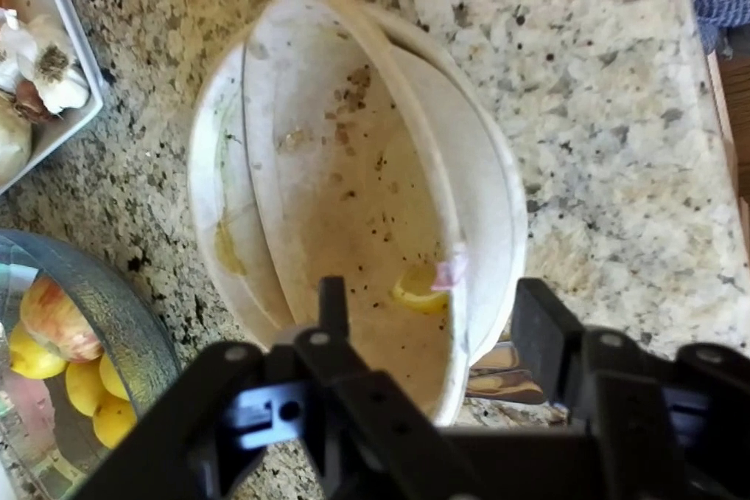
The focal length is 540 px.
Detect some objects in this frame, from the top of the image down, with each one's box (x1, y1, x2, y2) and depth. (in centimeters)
- red yellow apple: [20, 273, 103, 363], 44.7 cm
- yellow lemon: [9, 322, 68, 380], 50.5 cm
- yellow lemon: [99, 355, 130, 400], 46.4 cm
- yellow lemon: [66, 361, 107, 417], 50.0 cm
- yellow lemon: [93, 393, 136, 448], 47.9 cm

